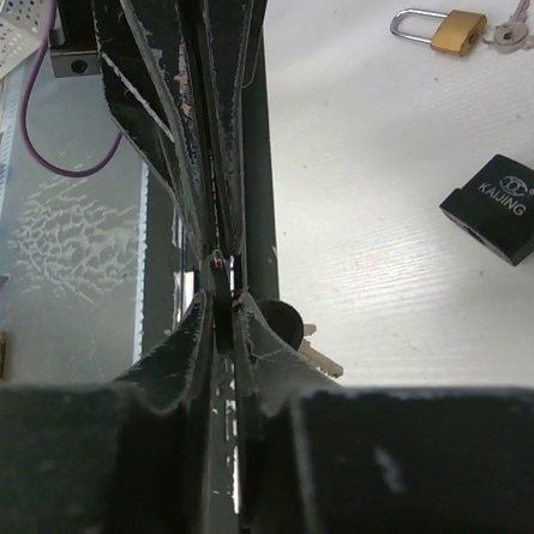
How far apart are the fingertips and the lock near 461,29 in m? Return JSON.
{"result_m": 0.30}

